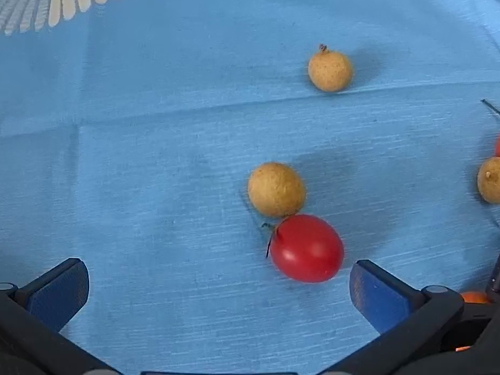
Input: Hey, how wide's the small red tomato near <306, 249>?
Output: About 34mm.
